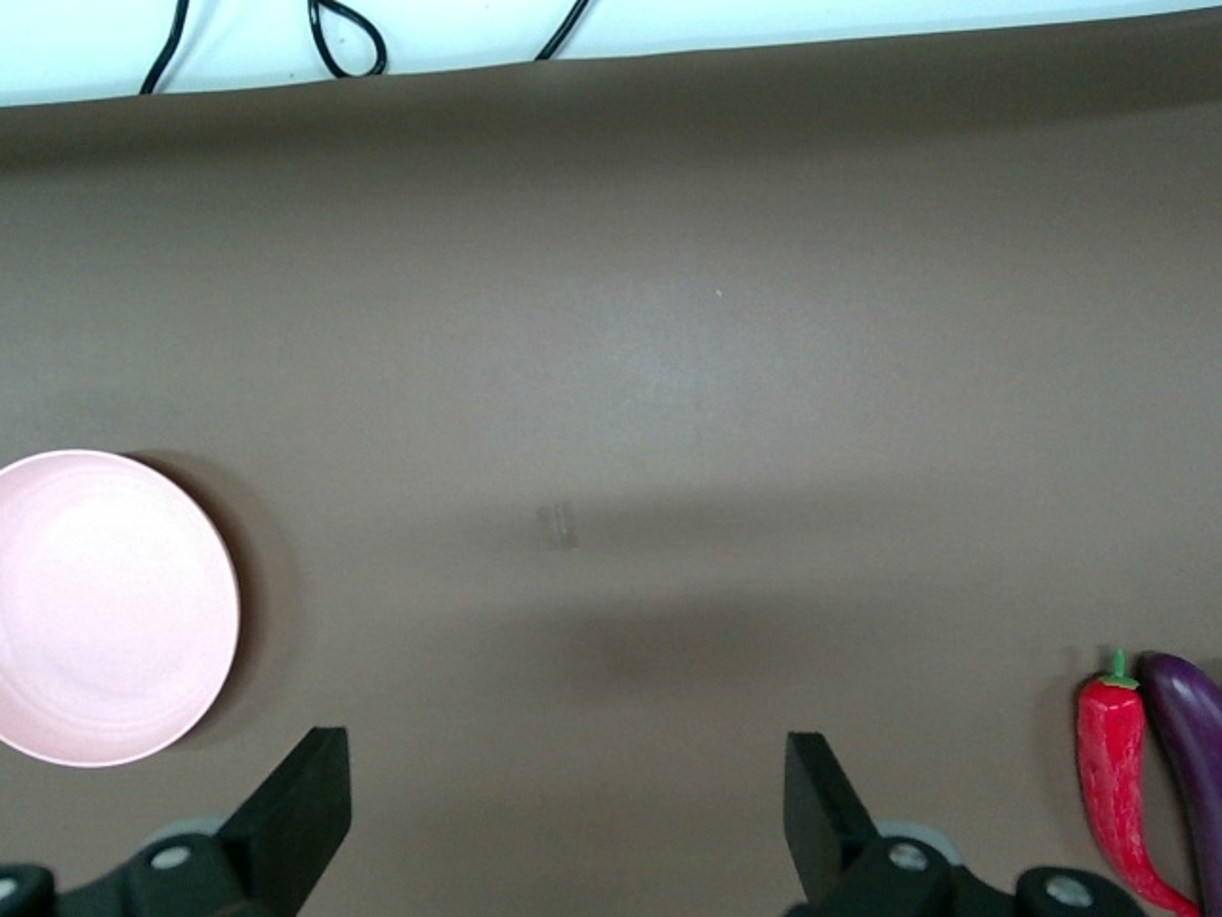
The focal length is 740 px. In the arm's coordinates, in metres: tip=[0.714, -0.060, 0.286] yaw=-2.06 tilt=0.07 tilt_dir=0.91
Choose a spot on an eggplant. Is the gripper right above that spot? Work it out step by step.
Eggplant: at (1180, 696)
Spot straight below the gripper: (635, 531)
Gap right in the image ≈ 0.311 m
Gap up in the image ≈ -0.093 m
Image right, in the arm's axes = (cos(yaw), sin(yaw)) = (cos(-2.06), sin(-2.06)) = (-0.470, -0.883)
Image up, in the arm's axes = (-sin(yaw), cos(yaw)) = (0.883, -0.470)
Move = gap right × image right + gap up × image up = 0.311 × (-0.470, -0.883) + (-0.093) × (0.883, -0.470) = (-0.228, -0.231) m
Goal = tip + move = (0.714, -0.060) + (-0.228, -0.231) = (0.486, -0.291) m
Length of the move = √((-0.228)² + (-0.231)²) = 0.325 m
Lined up (within 0.02 m)? 0.325 ≥ 0.02, so no
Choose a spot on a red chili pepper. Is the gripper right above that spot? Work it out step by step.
Red chili pepper: at (1110, 707)
Spot straight below the gripper: (635, 531)
Gap right in the image ≈ 0.273 m
Gap up in the image ≈ -0.099 m
Image right, in the arm's axes = (cos(yaw), sin(yaw)) = (cos(-2.06), sin(-2.06)) = (-0.470, -0.883)
Image up, in the arm's axes = (-sin(yaw), cos(yaw)) = (0.883, -0.470)
Move = gap right × image right + gap up × image up = 0.273 × (-0.470, -0.883) + (-0.099) × (0.883, -0.470) = (-0.216, -0.195) m
Goal = tip + move = (0.714, -0.060) + (-0.216, -0.195) = (0.498, -0.255) m
Length of the move = √((-0.216)² + (-0.195)²) = 0.291 m
Lined up (within 0.02 m)? 0.291 ≥ 0.02, so no
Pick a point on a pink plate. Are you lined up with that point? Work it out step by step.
Pink plate: at (117, 572)
Spot straight below the gripper: (635, 531)
Gap right in the image ≈ -0.335 m
Gap up in the image ≈ -0.024 m
Image right, in the arm's axes = (cos(yaw), sin(yaw)) = (cos(-2.06), sin(-2.06)) = (-0.470, -0.883)
Image up, in the arm's axes = (-sin(yaw), cos(yaw)) = (0.883, -0.470)
Move = gap right × image right + gap up × image up = -0.335 × (-0.470, -0.883) + (-0.024) × (0.883, -0.470) = (0.136, 0.307) m
Goal = tip + move = (0.714, -0.060) + (0.136, 0.307) = (0.850, 0.247) m
Length of the move = √(0.136² + 0.307²) = 0.336 m
Lined up (within 0.02 m)? 0.336 ≥ 0.02, so no
